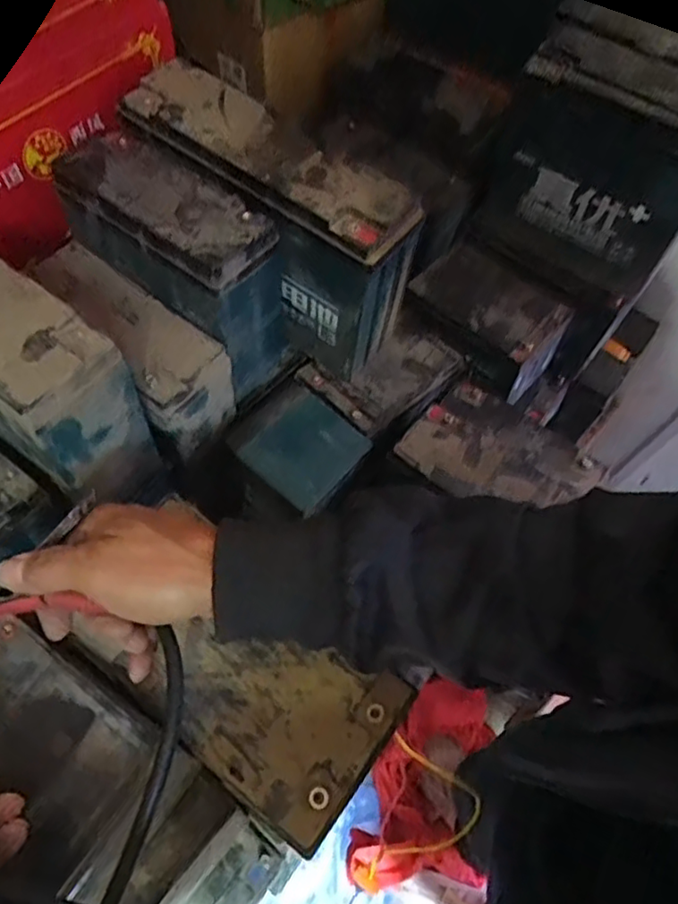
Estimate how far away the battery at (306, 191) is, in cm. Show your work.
Edge pixels: (175, 59), (385, 341)
Actual size ≈ 30.7 cm
Size in pixels = √((385 - 175)² + (341 - 59)²) = 352 px
Focal length ≈ 610 px
Depth = focal length · actual size / size in pixels = 610 · 30.7 / 352 = 53.2 cm
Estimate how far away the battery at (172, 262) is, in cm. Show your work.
Edge pixels: (80, 145), (293, 360)
Actual size ≈ 26.3 cm
Size in pixels = √((293 - 80)² + (360 - 145)²) = 303 px
Depth = focal length · actual size / size in pixels = 610 · 26.3 / 303 = 52.9 cm
